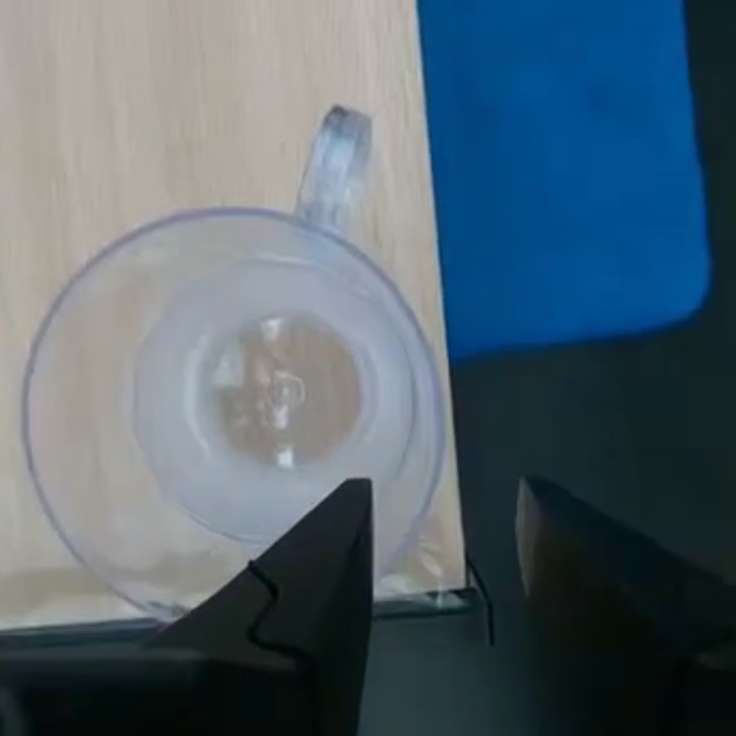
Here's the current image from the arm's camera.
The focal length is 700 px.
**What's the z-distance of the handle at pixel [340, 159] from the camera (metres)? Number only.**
0.188

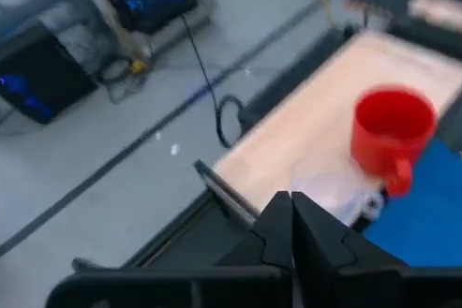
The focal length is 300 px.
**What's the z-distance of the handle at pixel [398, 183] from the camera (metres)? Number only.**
0.319

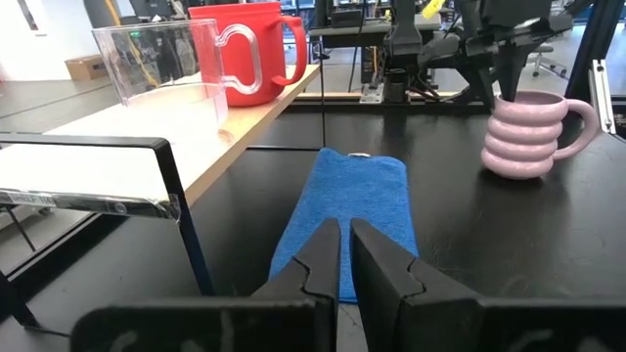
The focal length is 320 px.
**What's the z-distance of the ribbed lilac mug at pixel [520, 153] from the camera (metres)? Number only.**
0.407

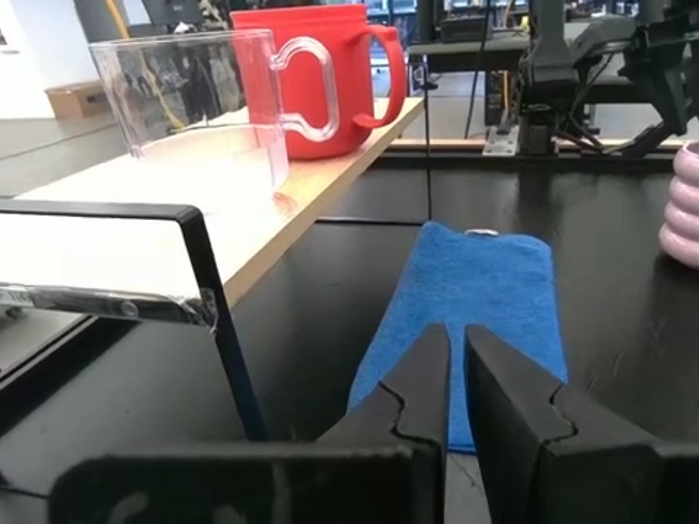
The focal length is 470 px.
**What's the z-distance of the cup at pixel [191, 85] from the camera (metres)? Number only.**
0.182

